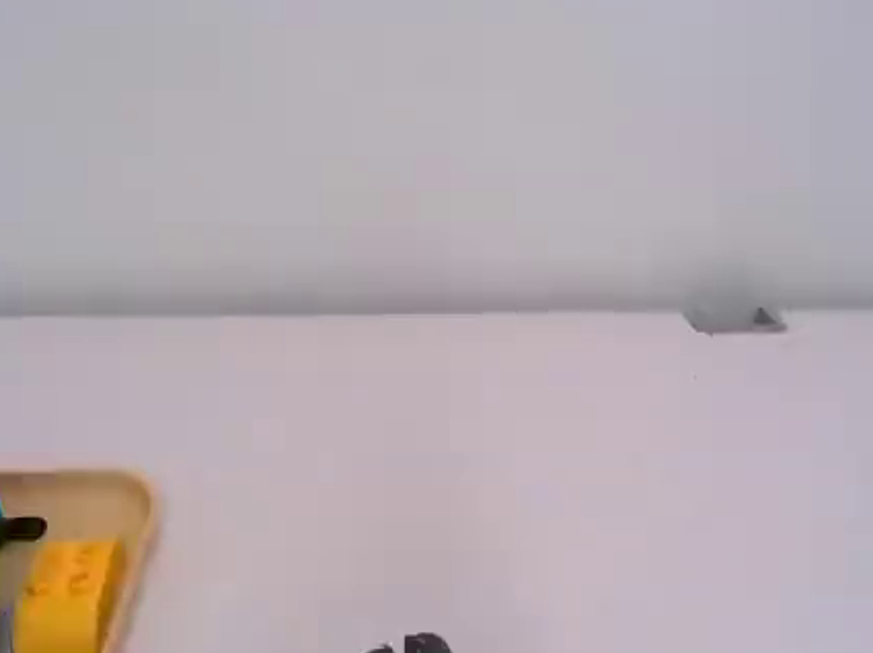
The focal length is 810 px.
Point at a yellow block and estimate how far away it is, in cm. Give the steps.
Location: (68, 602)
Endpoints: (23, 592), (108, 613)
Apparent span = sqrt((108 - 23)^2 + (613 - 592)^2) = 88 px
True span: about 3.6 cm
Depth = focal length * true span / apparent span = 810 * 3.6 / 88 = 33.1 cm
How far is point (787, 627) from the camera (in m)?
0.33
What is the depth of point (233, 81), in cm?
50.7
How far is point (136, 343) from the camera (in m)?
0.52
